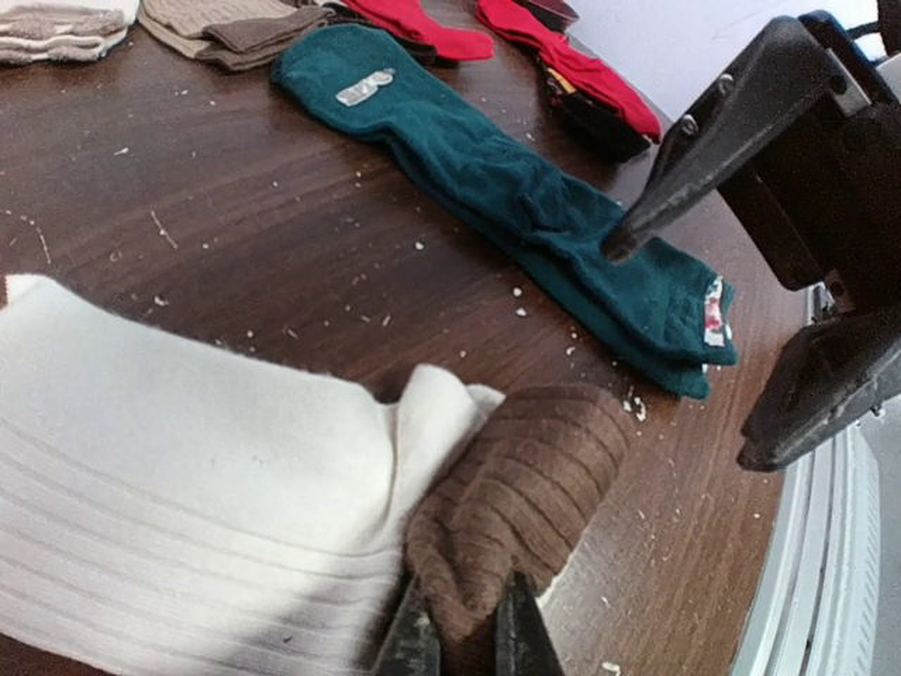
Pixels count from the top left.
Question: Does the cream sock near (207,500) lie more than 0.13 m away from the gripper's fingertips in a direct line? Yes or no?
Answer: no

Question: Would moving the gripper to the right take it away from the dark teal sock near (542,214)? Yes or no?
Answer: no

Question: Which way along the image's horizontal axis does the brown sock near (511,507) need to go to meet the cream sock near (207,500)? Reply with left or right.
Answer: left

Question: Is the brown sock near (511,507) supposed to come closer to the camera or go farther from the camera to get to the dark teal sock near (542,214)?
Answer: farther

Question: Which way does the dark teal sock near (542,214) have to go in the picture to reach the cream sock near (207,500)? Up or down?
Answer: down

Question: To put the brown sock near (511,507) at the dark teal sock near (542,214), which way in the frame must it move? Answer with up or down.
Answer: up

